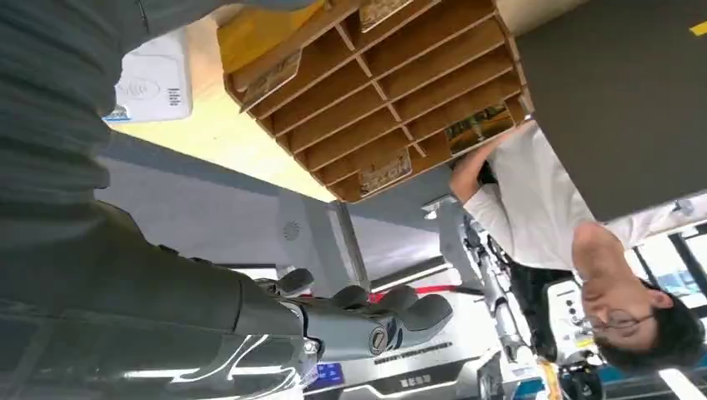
distance from camera to the white card sensor @ [150, 84], in mm? Leave out the unit.
305
Which of these two is further from the camera: the spot at pixel [408, 40], the spot at pixel [468, 275]?
spot at pixel [468, 275]
Would you say the spot at pixel [639, 205] sits under 150 mm away from the camera? Answer yes or no.
No.
At what distance from the camera does the spot at pixel [206, 77] appear, in mm? Leave out the unit.
354
Give me the range from the camera to the spot at pixel [531, 362]. I need it in mm. Leave out the unit.
1888
